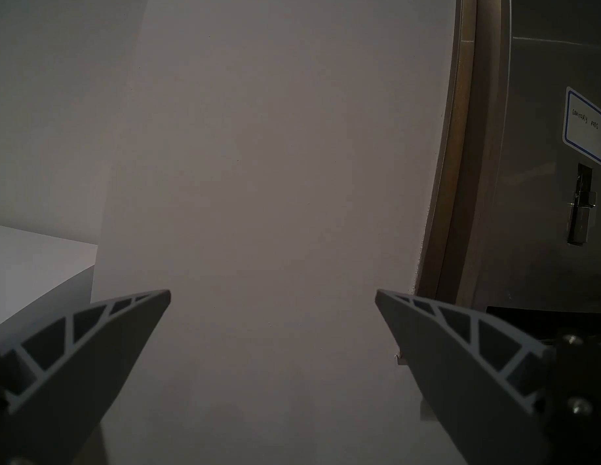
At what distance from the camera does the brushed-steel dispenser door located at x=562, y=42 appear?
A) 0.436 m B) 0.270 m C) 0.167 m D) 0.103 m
B
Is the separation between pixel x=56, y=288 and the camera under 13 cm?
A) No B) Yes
A
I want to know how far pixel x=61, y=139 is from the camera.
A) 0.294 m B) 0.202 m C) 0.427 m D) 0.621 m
C
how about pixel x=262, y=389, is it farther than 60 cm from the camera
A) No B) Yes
A
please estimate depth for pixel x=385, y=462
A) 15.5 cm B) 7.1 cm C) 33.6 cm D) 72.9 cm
C
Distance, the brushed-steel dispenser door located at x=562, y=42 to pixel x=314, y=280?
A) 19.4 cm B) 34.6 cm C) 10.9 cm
B
